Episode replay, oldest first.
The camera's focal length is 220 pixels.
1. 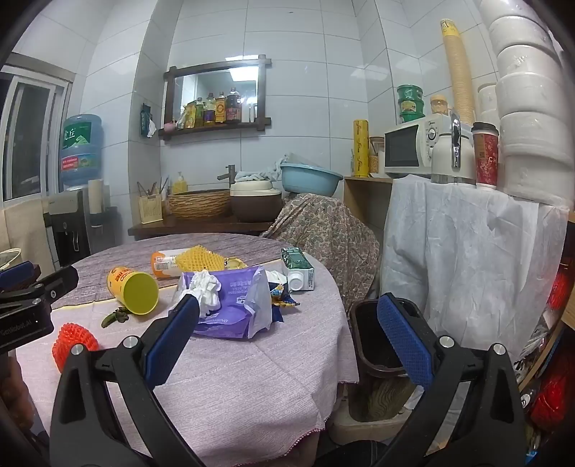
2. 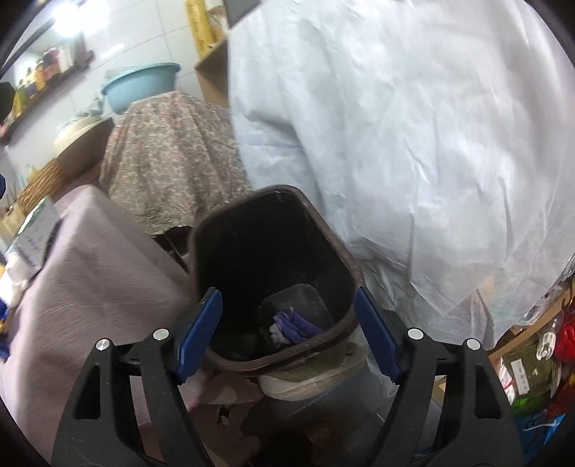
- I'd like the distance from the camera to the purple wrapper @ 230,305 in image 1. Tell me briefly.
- Maybe 29.1cm.
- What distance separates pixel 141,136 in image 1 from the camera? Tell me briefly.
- 101.5cm from the camera.
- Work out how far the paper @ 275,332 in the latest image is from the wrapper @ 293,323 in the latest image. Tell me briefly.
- Estimated: 5.2cm.
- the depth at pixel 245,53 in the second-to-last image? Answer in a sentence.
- The depth is 115.8cm.
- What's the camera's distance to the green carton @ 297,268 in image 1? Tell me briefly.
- Close to 39.3cm.
